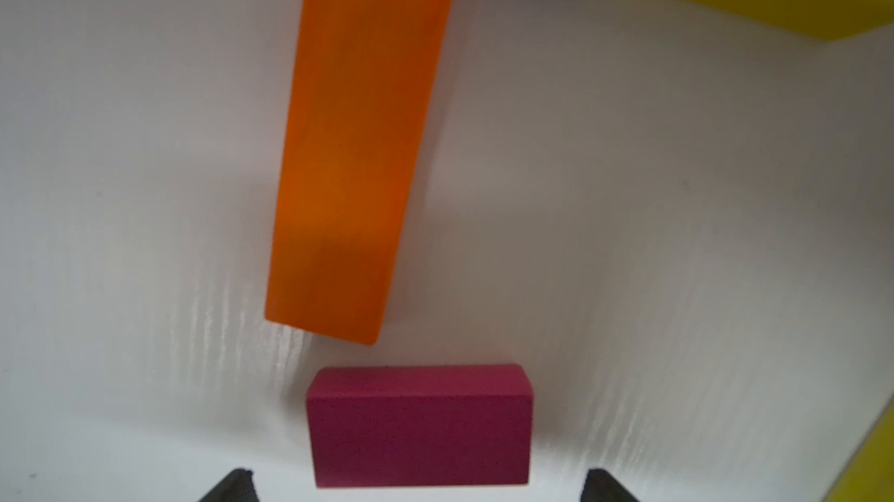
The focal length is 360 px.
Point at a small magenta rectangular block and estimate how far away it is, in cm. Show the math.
Position in the image: (418, 425)
Edge pixels: (308, 428), (532, 424)
Apparent span = √((532 - 308)² + (428 - 424)²) = 224 px
True span ≈ 6.0 cm
Depth = focal length × true span / apparent span = 360 × 6.0 / 224 = 9.6 cm
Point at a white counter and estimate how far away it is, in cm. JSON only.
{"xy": [67, 308], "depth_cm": 10.0}
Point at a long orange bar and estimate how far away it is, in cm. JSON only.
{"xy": [351, 161], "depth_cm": 8.2}
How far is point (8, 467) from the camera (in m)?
0.11
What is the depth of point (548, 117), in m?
0.09
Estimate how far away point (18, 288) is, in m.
0.10
